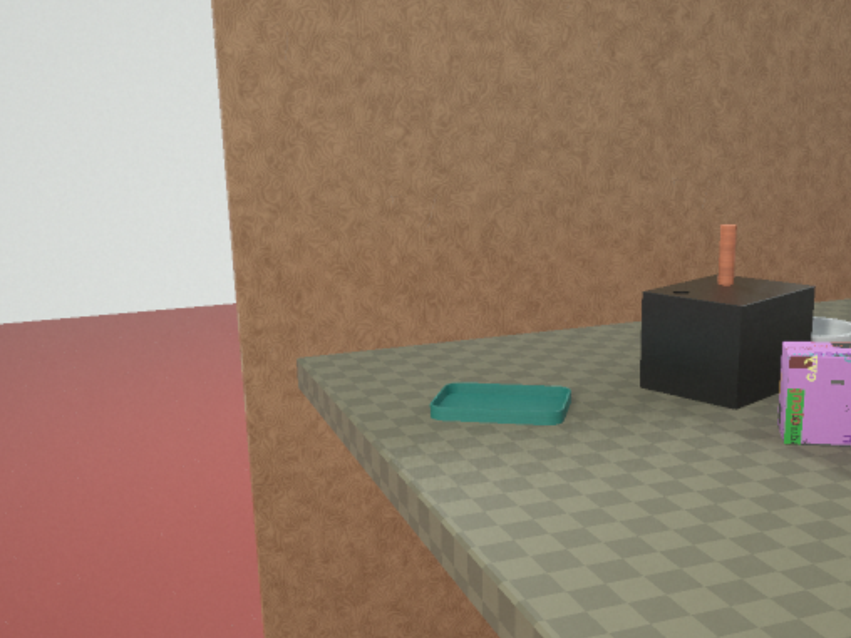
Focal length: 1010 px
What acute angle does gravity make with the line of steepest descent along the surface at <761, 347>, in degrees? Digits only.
0

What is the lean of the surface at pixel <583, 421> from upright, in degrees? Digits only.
90

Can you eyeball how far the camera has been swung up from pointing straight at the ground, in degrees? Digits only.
78

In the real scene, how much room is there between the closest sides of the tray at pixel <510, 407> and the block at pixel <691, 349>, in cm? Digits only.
7

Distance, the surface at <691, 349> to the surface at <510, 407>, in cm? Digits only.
14

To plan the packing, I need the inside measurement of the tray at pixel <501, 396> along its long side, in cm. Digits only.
9

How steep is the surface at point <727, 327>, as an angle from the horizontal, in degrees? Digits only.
90

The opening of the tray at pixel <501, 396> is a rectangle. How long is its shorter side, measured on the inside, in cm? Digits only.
6

